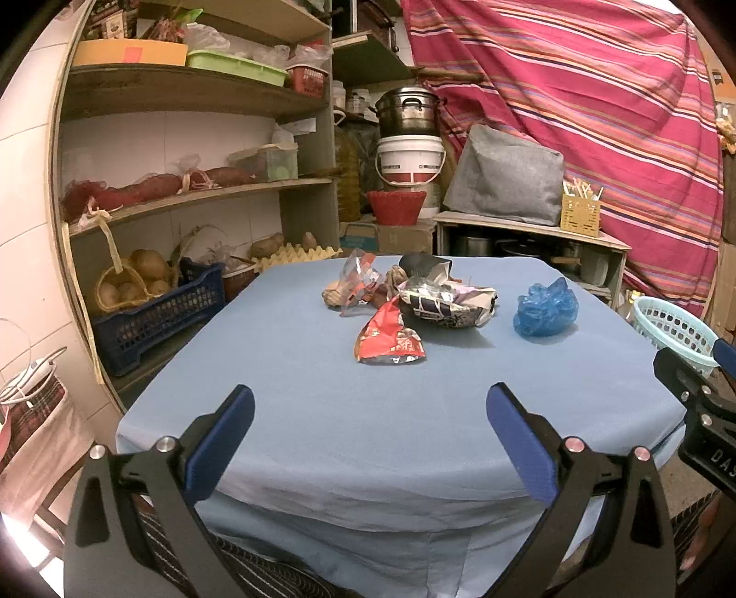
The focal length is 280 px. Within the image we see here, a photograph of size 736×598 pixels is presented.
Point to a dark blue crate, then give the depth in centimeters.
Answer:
(157, 318), 45.2 centimeters

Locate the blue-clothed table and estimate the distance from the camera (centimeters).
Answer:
(368,414), 24.5 centimeters

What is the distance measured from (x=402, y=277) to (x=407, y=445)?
0.943 feet

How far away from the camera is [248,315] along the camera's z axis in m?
0.450

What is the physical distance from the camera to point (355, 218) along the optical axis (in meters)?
1.157

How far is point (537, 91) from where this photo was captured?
84.1cm

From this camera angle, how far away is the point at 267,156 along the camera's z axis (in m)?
0.720

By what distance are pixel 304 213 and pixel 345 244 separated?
0.207m

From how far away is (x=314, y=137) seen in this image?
2.937 feet

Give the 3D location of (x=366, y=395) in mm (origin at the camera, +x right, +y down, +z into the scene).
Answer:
(-3, 92, 269)

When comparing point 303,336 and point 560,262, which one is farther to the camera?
point 560,262

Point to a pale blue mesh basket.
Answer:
(672, 322)

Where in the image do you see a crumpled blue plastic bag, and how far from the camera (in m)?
[545, 311], 0.303 m

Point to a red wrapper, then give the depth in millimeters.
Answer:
(389, 341), 315 millimeters

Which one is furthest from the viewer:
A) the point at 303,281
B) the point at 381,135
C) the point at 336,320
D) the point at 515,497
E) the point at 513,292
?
the point at 381,135

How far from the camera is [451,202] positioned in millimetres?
1139

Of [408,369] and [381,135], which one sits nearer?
[408,369]

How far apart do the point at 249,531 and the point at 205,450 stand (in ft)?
0.763

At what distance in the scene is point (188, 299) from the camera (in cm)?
52.5

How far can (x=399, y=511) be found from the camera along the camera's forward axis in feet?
0.608

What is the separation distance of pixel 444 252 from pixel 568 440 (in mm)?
1027

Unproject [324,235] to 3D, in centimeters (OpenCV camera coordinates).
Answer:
(-16.9, -25.1, 103.9)
